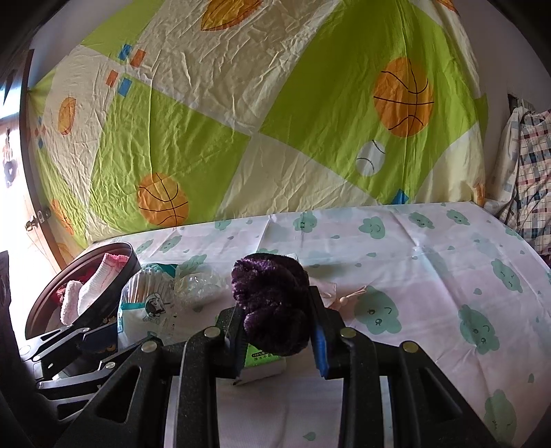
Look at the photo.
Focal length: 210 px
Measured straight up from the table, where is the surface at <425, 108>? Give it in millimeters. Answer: Its height is 199 mm.
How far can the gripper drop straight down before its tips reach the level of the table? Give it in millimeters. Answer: I'd estimate 77 mm.
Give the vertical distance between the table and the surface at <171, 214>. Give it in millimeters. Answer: It's 43 mm up.
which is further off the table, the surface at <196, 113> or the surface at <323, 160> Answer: It's the surface at <196, 113>.
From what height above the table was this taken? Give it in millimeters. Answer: The camera is at 170 mm.
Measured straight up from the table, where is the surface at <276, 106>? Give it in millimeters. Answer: Its height is 214 mm.
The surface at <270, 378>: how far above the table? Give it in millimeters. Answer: It's 0 mm up.
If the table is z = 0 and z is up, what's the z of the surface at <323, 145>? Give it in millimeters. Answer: Its height is 128 mm.
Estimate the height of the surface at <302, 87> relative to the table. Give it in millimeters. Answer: Its height is 243 mm.
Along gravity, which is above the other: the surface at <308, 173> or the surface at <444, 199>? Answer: It's the surface at <308, 173>.
